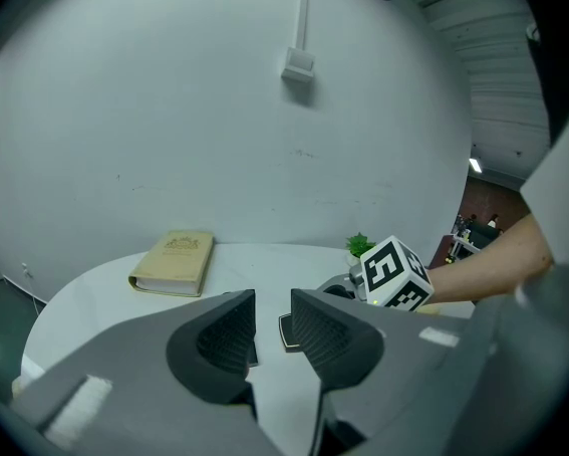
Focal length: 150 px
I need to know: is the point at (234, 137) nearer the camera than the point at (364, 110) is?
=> Yes
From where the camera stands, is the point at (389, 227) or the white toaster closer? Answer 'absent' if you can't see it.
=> absent
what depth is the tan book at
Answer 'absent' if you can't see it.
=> Approx. 298 mm
